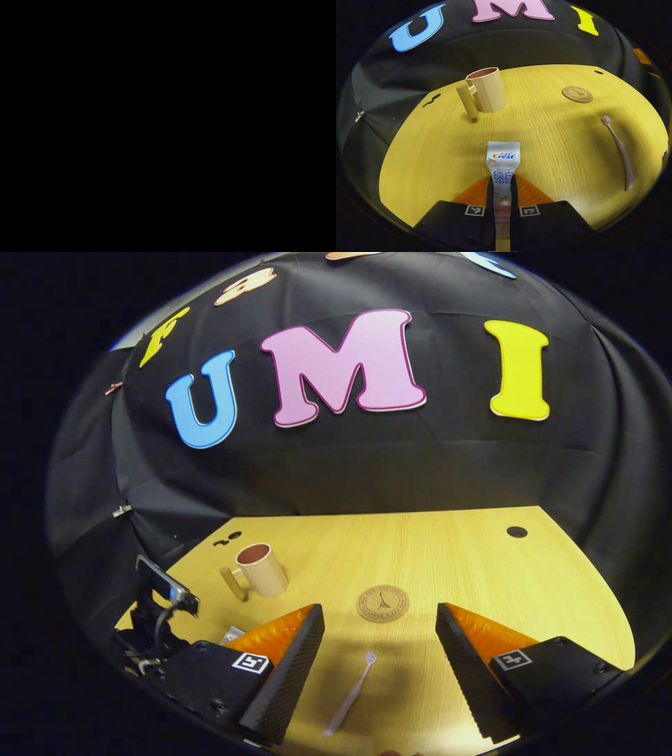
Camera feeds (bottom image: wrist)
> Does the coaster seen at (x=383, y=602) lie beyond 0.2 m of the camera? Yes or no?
Yes.
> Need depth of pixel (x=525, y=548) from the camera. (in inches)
Close to 13.8 in.
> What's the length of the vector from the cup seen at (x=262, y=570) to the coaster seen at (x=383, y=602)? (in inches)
I'd say 8.8 in.
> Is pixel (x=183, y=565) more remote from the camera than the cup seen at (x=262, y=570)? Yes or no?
Yes.
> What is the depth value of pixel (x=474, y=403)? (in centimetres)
It's about 38.0 cm away.
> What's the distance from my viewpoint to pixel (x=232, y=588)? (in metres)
I'd estimate 0.375 m.
